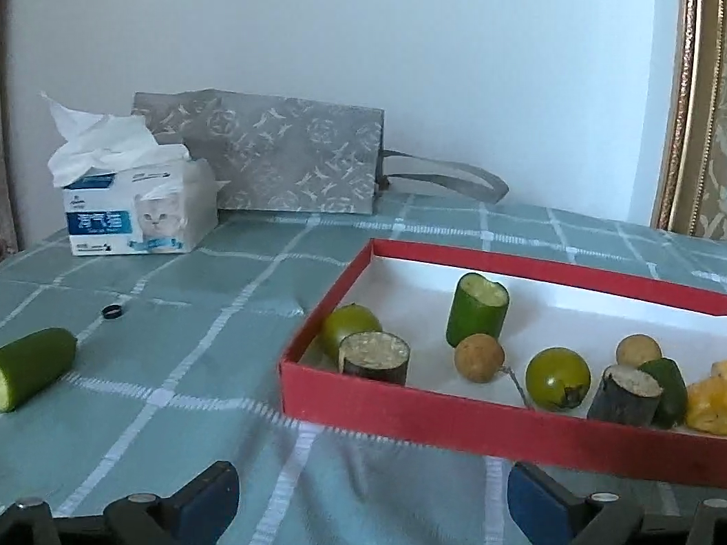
### Would turning the camera right swing it toward or away from the tissue box at (155, 209)?
away from

### Nudging the green tomato at (557, 376) so it sits further from the image's vertical centre line means moving it which way, left or right?
right

### Would pulling the green tomato at (557, 376) to the left bring it closer to the centre of the photo?
yes

